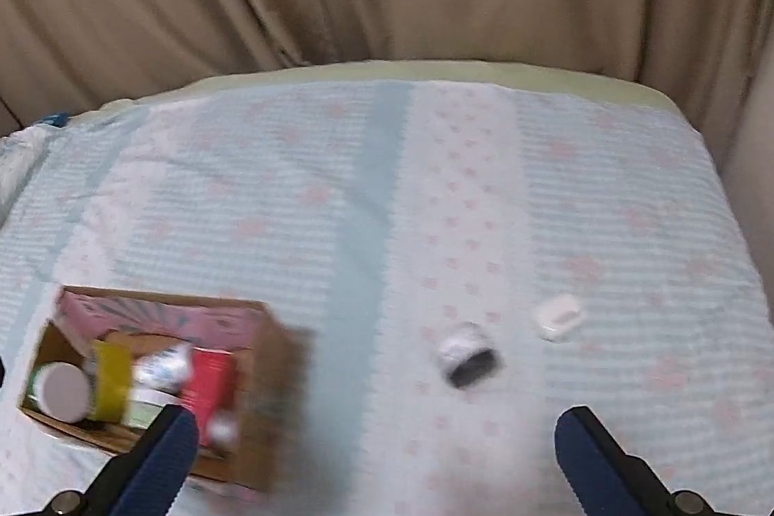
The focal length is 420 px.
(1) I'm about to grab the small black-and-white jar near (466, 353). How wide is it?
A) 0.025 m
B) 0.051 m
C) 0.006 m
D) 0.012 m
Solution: B
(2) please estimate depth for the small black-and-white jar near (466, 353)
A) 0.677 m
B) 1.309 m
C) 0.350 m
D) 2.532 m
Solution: C
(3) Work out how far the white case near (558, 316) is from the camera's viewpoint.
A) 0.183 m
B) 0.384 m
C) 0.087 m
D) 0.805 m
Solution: B
